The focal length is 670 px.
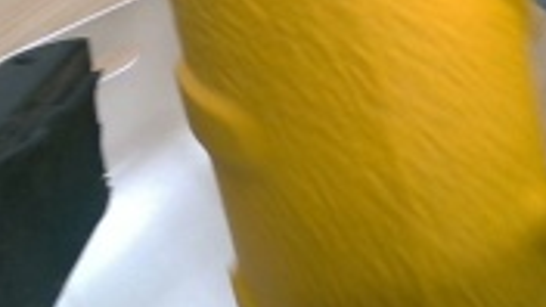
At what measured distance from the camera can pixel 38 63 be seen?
0.091m

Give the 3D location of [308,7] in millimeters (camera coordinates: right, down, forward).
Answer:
(4, -17, 79)

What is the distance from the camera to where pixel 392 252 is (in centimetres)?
8.2

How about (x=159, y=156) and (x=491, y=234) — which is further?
(x=159, y=156)

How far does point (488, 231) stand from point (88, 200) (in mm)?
53

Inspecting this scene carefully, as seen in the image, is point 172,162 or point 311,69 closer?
point 311,69

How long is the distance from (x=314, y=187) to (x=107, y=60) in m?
0.327

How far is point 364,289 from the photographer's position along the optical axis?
85mm

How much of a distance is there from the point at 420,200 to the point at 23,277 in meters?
0.047

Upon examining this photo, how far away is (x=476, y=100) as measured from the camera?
81 mm

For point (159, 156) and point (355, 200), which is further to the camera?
point (159, 156)

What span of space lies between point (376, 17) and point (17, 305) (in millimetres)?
53

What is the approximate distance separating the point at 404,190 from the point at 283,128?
0.054ft

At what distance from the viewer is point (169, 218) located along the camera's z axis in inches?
18.07

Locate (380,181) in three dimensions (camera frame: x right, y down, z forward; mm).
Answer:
(13, 3, 81)

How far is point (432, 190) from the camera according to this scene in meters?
0.081

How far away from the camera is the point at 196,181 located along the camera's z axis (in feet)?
1.560

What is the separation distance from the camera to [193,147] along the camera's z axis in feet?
1.600

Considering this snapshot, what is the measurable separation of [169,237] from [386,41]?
0.389 meters

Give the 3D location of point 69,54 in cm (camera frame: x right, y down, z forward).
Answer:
(-2.8, -1.4, 9.3)

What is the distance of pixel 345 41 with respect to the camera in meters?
0.079
